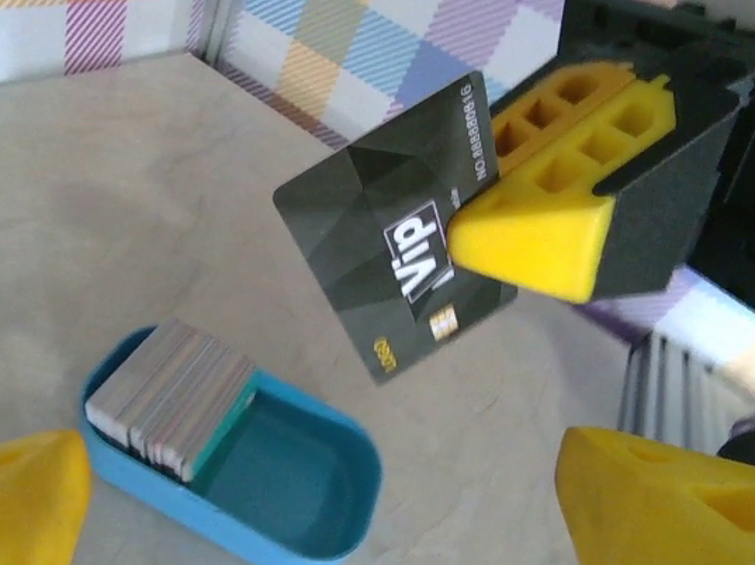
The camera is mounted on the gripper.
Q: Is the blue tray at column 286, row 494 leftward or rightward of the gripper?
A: Left.
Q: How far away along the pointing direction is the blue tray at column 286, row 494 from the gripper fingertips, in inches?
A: 7.3 in.
